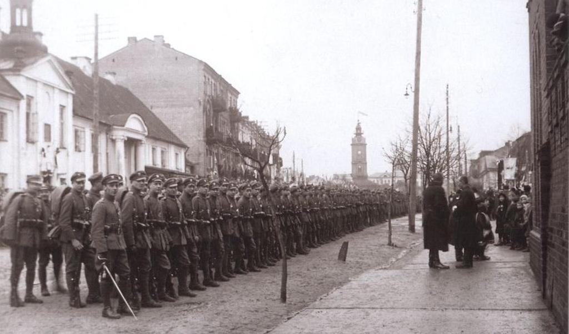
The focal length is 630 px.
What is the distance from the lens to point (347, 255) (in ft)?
54.3

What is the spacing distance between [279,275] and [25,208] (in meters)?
5.18

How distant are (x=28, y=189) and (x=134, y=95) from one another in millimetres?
33442

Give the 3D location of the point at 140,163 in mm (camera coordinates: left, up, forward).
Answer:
(7817, 181, 34344)

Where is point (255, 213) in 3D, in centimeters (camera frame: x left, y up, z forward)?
(65, -104, 1401)

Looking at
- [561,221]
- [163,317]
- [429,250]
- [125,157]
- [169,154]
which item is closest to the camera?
[561,221]

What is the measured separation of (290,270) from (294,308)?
4591 mm

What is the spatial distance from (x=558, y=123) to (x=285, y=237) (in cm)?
1042

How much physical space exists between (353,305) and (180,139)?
3736 cm

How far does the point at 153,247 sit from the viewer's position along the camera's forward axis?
9.52 metres

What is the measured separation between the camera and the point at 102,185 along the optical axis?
9.38m

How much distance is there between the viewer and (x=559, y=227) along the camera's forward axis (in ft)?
22.0

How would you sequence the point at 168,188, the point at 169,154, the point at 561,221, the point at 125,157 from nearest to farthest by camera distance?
the point at 561,221 → the point at 168,188 → the point at 125,157 → the point at 169,154

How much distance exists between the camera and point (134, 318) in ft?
27.8

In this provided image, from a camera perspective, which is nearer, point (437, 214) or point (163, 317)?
point (163, 317)

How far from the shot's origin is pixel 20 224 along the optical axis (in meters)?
9.85

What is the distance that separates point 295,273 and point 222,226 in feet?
6.14

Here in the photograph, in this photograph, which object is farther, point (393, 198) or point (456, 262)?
point (393, 198)

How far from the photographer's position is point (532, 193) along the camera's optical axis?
38.0 feet

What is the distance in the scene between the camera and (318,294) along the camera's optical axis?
1041cm

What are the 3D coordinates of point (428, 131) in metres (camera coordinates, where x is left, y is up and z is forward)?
(-7.10, 1.76, 31.20)

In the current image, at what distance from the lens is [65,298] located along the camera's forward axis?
33.9 ft

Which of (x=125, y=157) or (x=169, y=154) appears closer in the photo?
(x=125, y=157)
